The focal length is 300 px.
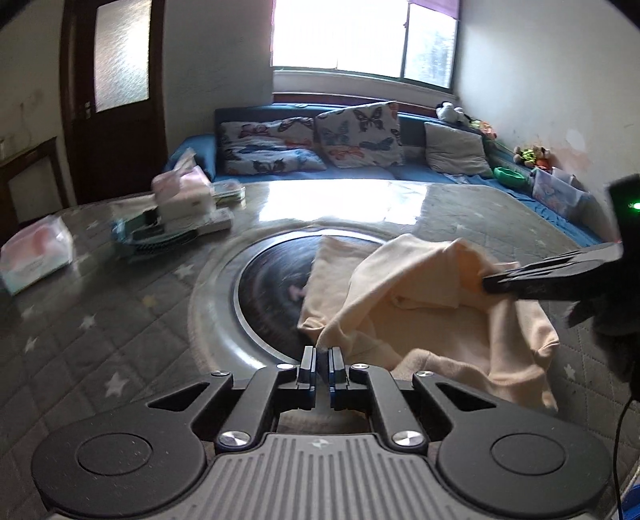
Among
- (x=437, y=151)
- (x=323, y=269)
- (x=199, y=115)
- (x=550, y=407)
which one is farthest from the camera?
(x=437, y=151)

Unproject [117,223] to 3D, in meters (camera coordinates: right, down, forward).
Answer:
(-0.278, -0.080, 0.329)

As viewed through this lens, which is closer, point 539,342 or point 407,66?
point 539,342

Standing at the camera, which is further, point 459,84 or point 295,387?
point 459,84

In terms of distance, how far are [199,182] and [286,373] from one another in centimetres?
40.2

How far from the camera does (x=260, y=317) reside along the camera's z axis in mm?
285

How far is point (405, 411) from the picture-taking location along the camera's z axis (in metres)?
0.07

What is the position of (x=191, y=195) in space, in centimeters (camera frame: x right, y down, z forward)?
(-19.3, -12.8, 39.7)

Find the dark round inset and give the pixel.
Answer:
(276, 279)

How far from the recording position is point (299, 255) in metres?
0.37

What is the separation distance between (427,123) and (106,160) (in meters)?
2.60

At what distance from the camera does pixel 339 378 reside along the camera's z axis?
0.357 ft

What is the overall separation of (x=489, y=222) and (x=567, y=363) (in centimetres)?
35.4

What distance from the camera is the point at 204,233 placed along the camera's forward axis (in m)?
0.39

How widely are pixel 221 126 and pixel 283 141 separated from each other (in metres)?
0.43

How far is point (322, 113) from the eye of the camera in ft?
6.03

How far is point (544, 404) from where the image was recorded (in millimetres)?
182

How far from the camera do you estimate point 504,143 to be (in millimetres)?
2206
